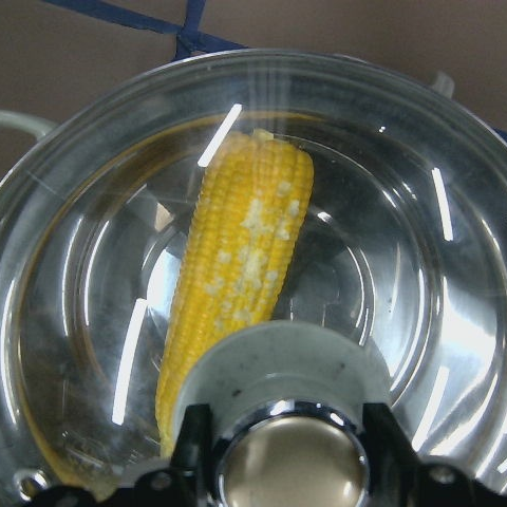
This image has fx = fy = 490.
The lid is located 13.4 centimetres from the end effector's fingertips.
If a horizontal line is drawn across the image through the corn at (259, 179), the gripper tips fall below it.
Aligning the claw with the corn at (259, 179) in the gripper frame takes 0.8 centimetres to the left and 8.4 centimetres up.
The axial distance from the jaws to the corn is 6.8 centimetres.
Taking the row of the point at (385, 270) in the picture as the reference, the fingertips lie below it.
